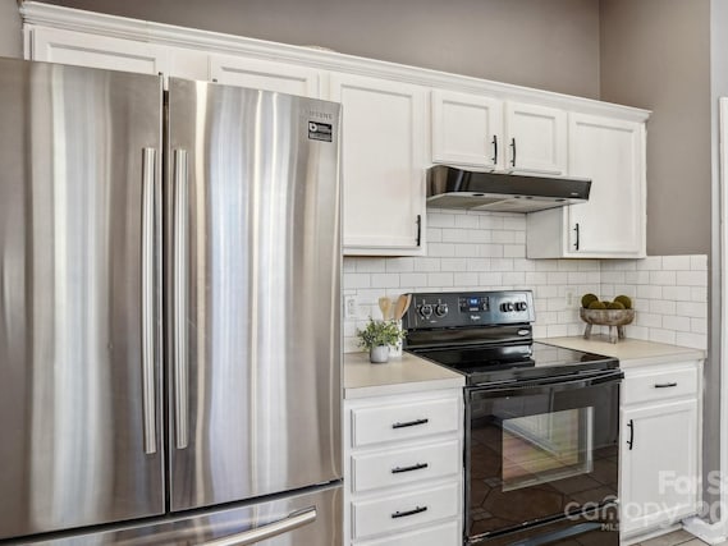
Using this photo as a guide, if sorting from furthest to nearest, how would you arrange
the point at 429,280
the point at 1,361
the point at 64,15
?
the point at 429,280
the point at 64,15
the point at 1,361

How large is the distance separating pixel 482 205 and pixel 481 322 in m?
0.62

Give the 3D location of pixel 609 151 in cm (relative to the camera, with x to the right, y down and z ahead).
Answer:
(136, -67, 252)

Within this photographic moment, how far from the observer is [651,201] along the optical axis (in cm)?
258

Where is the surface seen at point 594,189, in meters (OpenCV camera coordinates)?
(1.26, -0.45, 2.50)

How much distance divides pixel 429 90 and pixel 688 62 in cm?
142

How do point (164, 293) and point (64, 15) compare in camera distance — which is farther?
point (64, 15)

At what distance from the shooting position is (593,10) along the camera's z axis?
296 cm

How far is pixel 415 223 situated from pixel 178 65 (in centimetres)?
115

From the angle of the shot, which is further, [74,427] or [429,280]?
[429,280]

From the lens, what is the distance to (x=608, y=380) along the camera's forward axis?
203 centimetres

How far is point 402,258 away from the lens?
96.0 inches

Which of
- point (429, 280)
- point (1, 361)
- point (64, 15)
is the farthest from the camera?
point (429, 280)

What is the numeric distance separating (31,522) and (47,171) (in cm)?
84

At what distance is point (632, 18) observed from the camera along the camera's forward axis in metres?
2.71

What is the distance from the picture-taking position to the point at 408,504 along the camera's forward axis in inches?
68.4

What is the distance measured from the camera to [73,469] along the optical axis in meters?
1.16

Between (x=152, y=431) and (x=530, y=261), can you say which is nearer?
(x=152, y=431)

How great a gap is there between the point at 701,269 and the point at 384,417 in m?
1.81

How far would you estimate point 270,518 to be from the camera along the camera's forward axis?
1.34 meters

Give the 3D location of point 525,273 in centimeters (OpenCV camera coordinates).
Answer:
(95, 0, 271)

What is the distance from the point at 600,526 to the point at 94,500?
200 cm

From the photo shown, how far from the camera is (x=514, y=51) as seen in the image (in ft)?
9.08
